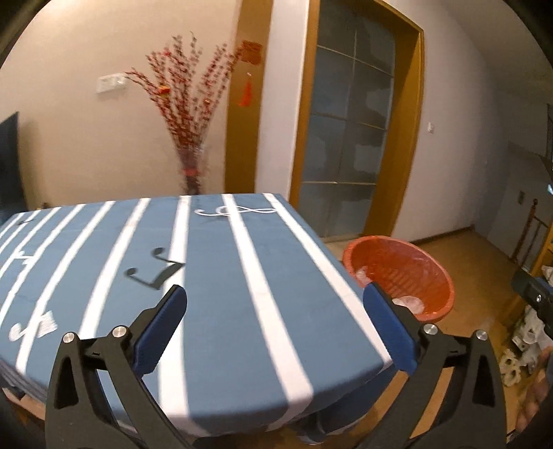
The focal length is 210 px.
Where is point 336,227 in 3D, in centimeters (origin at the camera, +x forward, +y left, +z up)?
(183.8, -53.8, -2.5)

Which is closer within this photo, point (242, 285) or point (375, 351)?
point (375, 351)

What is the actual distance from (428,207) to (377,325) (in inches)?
88.63

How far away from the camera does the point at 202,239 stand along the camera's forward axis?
0.41 meters

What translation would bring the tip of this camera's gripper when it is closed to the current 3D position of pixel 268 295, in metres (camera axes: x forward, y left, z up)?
(0.171, 0.010, -0.069)

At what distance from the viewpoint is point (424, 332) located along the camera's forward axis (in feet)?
0.20

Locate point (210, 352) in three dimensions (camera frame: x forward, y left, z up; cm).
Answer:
(20.5, 7.5, -14.7)

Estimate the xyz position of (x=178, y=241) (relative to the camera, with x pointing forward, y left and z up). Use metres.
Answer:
(0.396, 0.194, -0.035)

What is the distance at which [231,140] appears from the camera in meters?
0.94

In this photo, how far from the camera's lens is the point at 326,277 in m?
0.35

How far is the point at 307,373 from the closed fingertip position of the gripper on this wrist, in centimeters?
15.0

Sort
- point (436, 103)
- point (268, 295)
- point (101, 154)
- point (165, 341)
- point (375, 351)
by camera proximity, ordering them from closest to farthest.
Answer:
point (165, 341), point (375, 351), point (268, 295), point (101, 154), point (436, 103)

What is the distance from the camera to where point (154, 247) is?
36.7 centimetres

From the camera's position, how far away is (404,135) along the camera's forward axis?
133.9cm

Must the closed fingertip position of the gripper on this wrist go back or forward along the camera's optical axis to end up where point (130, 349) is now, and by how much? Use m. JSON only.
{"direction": "back", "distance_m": 0.074}

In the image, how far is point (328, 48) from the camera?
1.05 m

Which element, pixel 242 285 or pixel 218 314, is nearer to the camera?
pixel 218 314

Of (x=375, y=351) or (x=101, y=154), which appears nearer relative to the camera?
(x=375, y=351)

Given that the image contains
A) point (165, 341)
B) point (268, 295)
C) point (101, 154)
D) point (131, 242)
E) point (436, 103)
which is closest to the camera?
point (165, 341)

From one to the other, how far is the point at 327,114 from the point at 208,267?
1.38m

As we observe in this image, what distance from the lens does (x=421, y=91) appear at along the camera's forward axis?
108.9cm

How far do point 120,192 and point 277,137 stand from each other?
2.812 ft

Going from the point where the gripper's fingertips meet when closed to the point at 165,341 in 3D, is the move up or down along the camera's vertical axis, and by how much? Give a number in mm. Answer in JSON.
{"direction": "down", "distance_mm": 20}

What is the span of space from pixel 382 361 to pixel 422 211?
204.7 cm

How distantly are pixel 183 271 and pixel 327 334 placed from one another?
0.24m

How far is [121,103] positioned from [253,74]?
0.64 metres

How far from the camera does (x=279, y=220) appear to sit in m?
0.53
